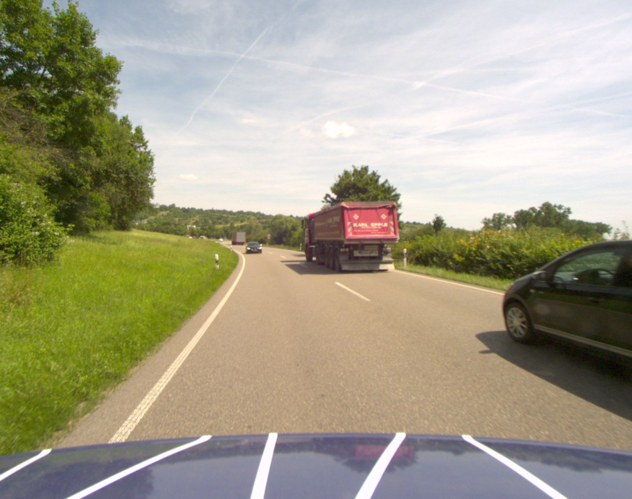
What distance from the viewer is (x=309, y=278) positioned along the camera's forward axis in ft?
52.9

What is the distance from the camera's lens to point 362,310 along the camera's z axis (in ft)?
29.4

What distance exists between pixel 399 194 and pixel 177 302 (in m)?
29.7

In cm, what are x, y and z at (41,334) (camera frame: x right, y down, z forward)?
(-475, 147, 604)

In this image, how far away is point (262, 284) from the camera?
14.1m

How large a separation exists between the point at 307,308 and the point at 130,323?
4.14 m

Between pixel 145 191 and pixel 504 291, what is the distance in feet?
76.4

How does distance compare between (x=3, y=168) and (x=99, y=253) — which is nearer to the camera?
(x=3, y=168)

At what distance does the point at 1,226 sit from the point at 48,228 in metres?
1.69

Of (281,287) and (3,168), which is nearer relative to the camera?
(3,168)

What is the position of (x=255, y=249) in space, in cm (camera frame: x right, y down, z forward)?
(-731, -3, 4439)

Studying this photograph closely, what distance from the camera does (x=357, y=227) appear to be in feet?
48.5

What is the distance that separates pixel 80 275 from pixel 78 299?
3.17 metres

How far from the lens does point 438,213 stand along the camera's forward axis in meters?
64.3

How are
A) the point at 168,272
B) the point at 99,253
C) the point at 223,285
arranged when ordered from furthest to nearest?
the point at 99,253 → the point at 168,272 → the point at 223,285

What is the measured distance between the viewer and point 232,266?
2184cm

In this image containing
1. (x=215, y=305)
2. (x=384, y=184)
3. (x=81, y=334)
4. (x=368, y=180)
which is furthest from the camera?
(x=384, y=184)

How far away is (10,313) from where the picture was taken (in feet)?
20.4

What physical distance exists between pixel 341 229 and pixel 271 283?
425 cm

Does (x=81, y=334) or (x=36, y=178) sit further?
(x=36, y=178)

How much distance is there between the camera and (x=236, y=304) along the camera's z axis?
32.6 feet

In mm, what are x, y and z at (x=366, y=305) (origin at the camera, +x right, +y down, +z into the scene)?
(1201, 1387, 9582)

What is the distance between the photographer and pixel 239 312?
29.1 ft
